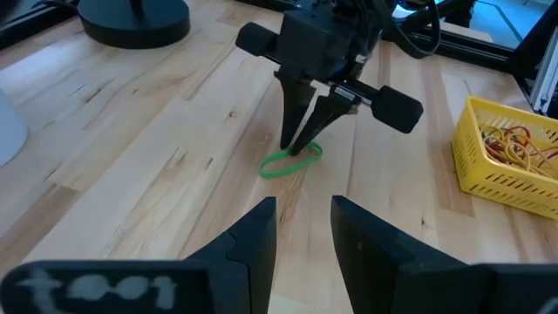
In image terms, is the white plant pot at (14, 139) left of the end effector? Return a boolean.
true
Is the separation between the shallow yellow plastic bin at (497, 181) and the tool tip below 100mm? Return a boolean.
false
What's the approach distance from the fingertips to the white plant pot? Roughly is fine. Reply in plain English.
About 146mm along the axis.
